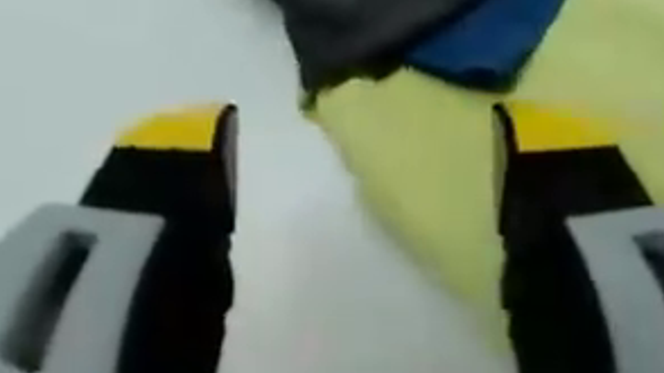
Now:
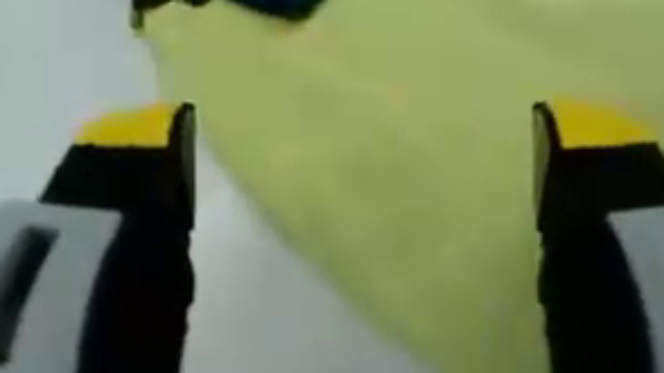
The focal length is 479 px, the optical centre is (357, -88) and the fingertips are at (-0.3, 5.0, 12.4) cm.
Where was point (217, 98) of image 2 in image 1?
[416, 190]
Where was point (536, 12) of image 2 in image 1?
out of view
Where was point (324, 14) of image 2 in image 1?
[528, 86]
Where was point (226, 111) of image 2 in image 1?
[431, 210]
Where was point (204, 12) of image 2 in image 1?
[389, 87]
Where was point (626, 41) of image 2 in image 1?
out of view
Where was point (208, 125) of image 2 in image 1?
[394, 213]
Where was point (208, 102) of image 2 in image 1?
[404, 193]
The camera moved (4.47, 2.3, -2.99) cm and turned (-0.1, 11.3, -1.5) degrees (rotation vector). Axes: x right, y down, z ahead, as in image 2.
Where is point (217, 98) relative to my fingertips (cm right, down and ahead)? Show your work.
In image 1: (416, 190)
Lens distortion: too large to triangulate
Estimated depth ≈ 17.3 cm
Right of the camera ≈ -5.5 cm
Down from the camera ≈ 7.3 cm
From the fingertips = (right, down, depth) − fingertips = (-5.5, 7.3, 17.3) − (-0.3, 5.0, 12.4) = (-5.2, 2.3, 4.9) cm
Between the fingers? no
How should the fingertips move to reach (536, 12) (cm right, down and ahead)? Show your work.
In image 1: out of view, so can't triangulate
Estimated depth ≈ 20.9 cm
Right of the camera ≈ 8.3 cm
Down from the camera ≈ 4.7 cm
From the fingertips = (right, down, depth) − fingertips = (8.3, 4.7, 20.9) − (-0.3, 5.0, 12.4) = (8.6, -0.3, 8.5) cm
Between the fingers? no
